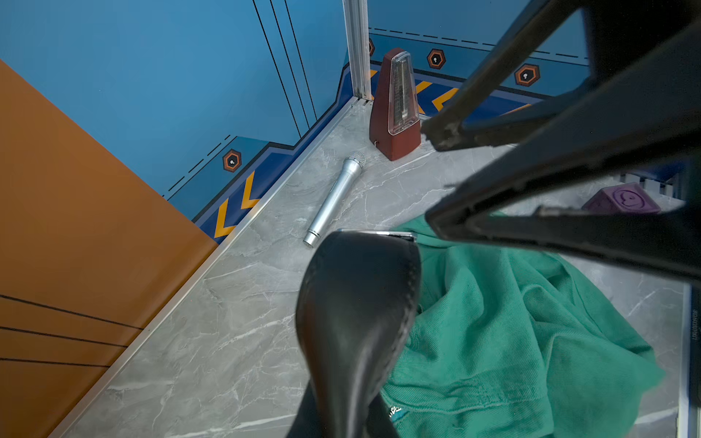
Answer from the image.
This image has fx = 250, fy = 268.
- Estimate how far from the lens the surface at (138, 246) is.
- roughly 42.2 cm
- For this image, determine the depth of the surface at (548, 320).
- roughly 31.0 cm
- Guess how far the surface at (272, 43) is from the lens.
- roughly 48.9 cm
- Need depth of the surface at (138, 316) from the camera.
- roughly 46.9 cm
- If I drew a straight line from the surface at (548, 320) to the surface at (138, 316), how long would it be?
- roughly 67.3 cm
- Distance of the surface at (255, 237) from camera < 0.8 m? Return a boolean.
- true
